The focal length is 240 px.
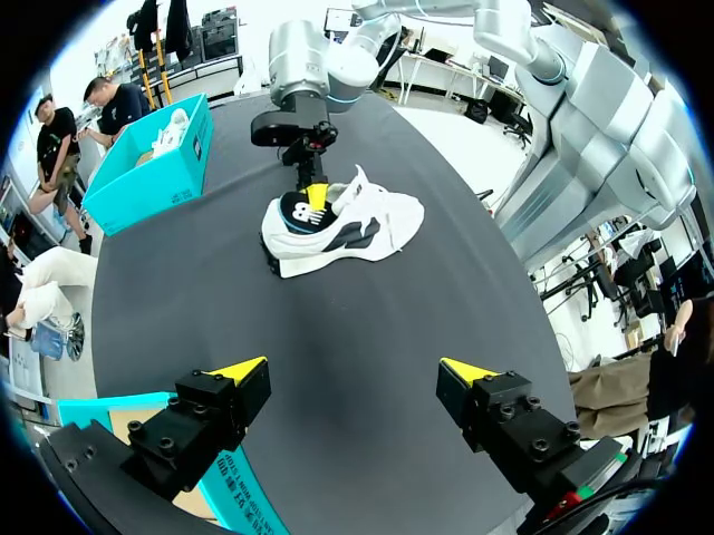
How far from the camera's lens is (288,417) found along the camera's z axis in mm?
274

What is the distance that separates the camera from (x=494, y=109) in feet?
10.329

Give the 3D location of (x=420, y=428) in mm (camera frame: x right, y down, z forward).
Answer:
(97, 233, 288)

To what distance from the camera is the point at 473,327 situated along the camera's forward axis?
37.5cm

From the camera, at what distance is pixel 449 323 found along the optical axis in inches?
14.62

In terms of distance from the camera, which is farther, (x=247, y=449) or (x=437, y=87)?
(x=437, y=87)

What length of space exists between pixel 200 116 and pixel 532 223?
3.464 ft

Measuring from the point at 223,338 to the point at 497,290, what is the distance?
50.4cm

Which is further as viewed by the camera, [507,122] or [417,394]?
[507,122]

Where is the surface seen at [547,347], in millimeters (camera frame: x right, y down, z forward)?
(428, 165, 375)

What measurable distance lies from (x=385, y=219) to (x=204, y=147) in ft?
1.657

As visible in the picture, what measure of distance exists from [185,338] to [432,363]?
394 millimetres

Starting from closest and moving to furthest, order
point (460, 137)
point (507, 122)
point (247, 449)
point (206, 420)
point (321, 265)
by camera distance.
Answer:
1. point (206, 420)
2. point (247, 449)
3. point (321, 265)
4. point (460, 137)
5. point (507, 122)

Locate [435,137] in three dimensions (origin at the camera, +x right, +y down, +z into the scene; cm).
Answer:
(86.8, -146.2, 213.0)

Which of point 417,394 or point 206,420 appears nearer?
point 206,420

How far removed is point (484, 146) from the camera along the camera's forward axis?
2.327m

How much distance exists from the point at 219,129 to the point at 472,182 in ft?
6.594

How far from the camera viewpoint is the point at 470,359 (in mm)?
347

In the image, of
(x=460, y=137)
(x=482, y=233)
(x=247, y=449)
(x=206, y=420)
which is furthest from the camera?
(x=460, y=137)

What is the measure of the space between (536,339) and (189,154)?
823 mm

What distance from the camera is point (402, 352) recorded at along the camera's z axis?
34.0 cm

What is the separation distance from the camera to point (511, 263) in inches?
18.07

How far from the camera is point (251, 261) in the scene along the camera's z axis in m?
0.371
